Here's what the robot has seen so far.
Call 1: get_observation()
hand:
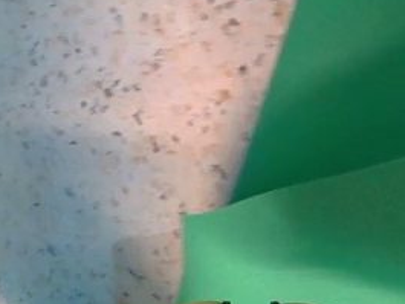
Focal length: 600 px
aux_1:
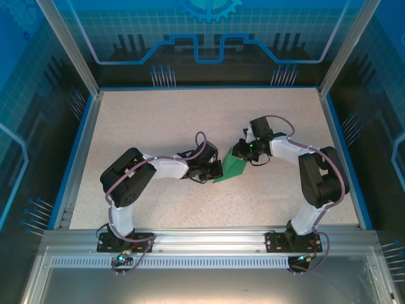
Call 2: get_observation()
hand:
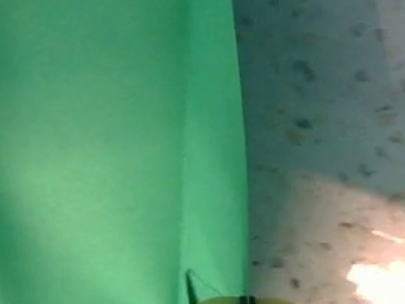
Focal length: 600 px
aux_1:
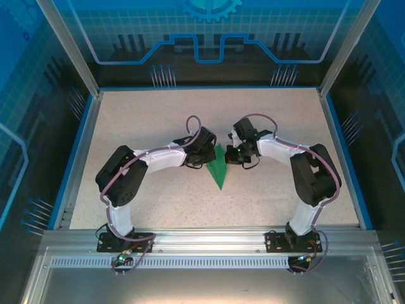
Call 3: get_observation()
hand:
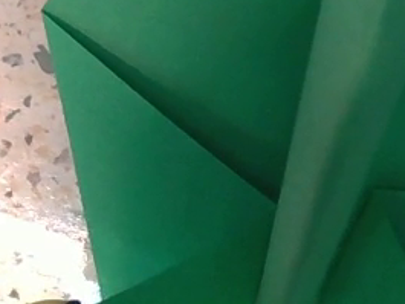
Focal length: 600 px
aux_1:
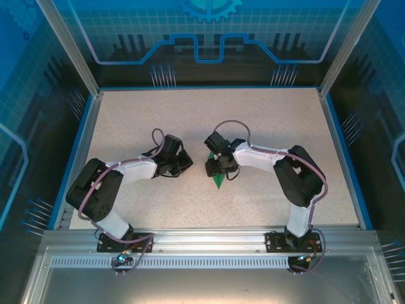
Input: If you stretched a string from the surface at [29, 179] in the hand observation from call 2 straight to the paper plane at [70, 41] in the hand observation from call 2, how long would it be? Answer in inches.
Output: approximately 1.3 inches
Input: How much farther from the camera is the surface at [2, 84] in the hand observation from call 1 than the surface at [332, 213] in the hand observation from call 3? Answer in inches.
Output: 4.3 inches
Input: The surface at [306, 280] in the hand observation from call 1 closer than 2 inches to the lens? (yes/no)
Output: no
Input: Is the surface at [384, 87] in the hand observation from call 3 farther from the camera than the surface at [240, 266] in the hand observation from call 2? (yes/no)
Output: no
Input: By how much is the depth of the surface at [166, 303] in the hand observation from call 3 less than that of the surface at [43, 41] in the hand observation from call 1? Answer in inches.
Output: 3.7 inches
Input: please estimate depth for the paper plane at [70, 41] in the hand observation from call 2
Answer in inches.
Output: approximately 4.8 inches
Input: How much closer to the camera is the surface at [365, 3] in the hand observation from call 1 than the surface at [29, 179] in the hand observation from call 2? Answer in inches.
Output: 1.0 inches
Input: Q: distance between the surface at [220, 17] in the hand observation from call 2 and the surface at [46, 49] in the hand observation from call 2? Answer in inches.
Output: approximately 1.5 inches
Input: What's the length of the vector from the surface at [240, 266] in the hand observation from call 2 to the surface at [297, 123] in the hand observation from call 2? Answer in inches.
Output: approximately 1.2 inches
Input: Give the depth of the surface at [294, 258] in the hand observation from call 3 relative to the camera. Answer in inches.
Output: approximately 3.6 inches
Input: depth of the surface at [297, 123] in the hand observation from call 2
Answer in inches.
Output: approximately 4.6 inches
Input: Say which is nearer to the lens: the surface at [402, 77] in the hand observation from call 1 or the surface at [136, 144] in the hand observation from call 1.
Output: the surface at [402, 77] in the hand observation from call 1
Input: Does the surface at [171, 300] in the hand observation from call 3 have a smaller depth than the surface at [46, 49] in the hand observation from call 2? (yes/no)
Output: yes
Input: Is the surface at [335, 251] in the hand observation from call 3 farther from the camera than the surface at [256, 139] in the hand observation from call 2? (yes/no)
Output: no
